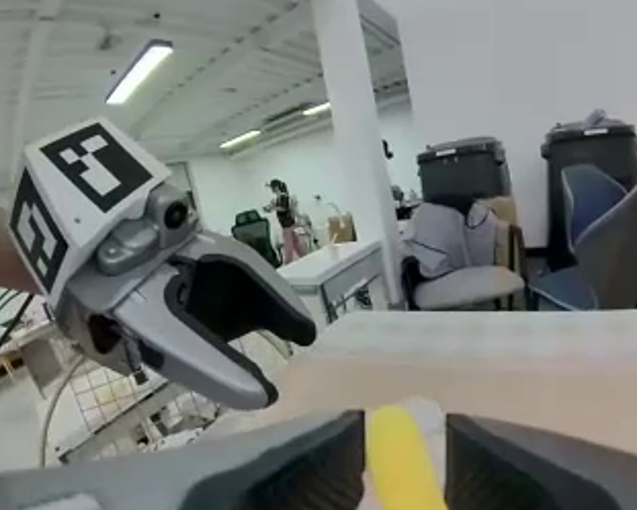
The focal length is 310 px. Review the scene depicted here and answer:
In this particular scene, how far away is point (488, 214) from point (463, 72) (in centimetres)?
168.1

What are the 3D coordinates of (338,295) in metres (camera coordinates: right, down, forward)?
(0.111, 0.231, 1.742)

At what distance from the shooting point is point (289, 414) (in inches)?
14.58

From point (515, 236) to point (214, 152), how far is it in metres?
5.51

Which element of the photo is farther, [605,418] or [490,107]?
[490,107]

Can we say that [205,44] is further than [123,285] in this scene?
Yes

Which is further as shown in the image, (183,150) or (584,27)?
(183,150)

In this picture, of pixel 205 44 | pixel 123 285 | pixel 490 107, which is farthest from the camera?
pixel 205 44

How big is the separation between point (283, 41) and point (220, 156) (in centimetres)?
313.9

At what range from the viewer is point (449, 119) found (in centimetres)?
235.4

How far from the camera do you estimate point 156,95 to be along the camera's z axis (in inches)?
141.01

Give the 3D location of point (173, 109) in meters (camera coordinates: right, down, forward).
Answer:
(-1.925, -1.833, 3.805)

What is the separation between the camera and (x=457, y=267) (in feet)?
4.49

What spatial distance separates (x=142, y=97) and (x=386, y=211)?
3.40 meters

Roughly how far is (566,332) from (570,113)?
7.985 feet

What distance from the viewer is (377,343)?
0.48m

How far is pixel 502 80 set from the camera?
199.0 cm

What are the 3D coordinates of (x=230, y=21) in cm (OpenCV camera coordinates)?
(-88.6, -206.3, 247.3)

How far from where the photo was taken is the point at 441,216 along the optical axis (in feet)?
4.48

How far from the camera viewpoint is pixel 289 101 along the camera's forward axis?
473.1cm

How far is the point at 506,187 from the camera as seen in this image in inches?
69.64

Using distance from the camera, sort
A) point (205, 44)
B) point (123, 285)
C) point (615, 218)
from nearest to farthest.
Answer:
point (123, 285) < point (615, 218) < point (205, 44)

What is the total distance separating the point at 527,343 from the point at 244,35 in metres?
3.50
